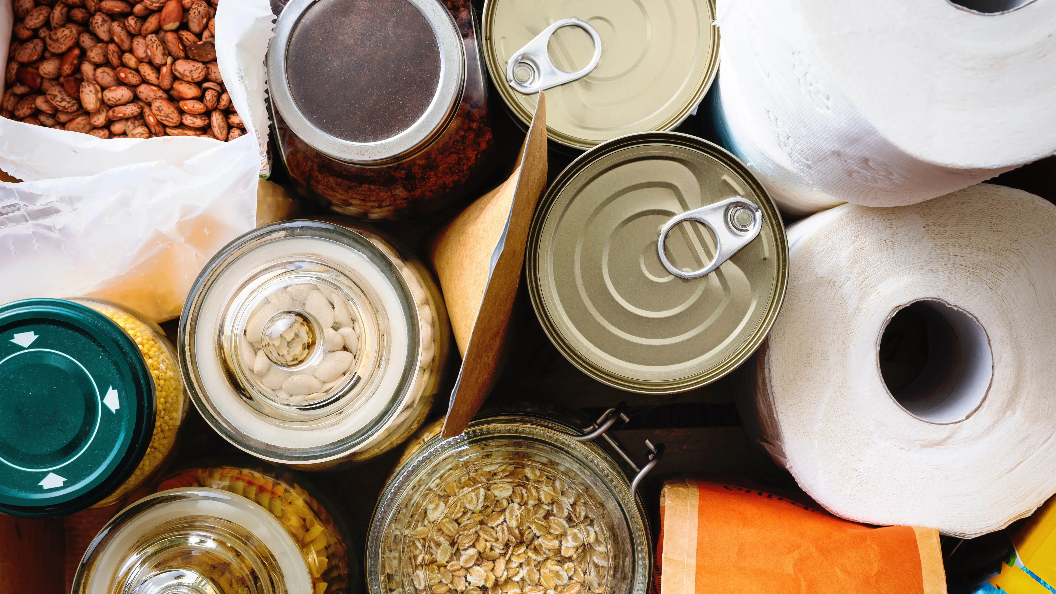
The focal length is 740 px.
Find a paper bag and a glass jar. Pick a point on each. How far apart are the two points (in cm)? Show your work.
Paper bag: pixel (488, 271), depth ≈ 21.1 cm
Glass jar: pixel (313, 342), depth ≈ 22.4 cm
Offset across the image ≈ 5.8 cm
Depth offset = 22.4 − 21.1 = 1.3 cm
Distance = √(offset across the image² + depth offset²) = √(5.8² + 1.3²) = 5.9 cm
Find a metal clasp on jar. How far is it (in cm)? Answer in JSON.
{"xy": [603, 433], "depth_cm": 25.8}
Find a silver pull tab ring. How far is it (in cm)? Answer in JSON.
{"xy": [724, 228], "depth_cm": 21.6}
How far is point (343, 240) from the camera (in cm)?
22.3
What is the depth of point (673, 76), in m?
0.242
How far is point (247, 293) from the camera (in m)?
0.228
